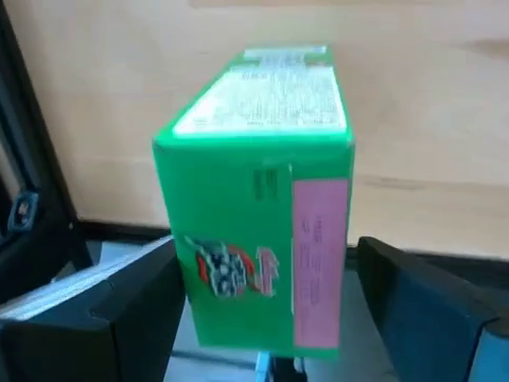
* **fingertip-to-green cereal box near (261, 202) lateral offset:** Left by 0.7 centimetres
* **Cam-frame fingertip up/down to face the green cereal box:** Up
